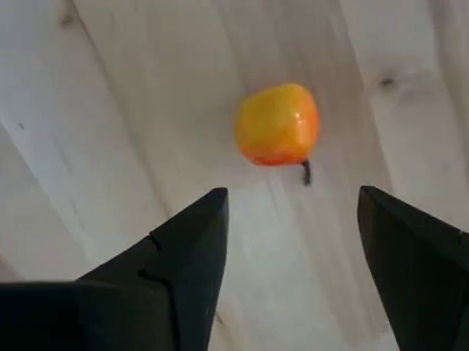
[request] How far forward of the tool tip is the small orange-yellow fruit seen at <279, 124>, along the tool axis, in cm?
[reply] 2.1 cm
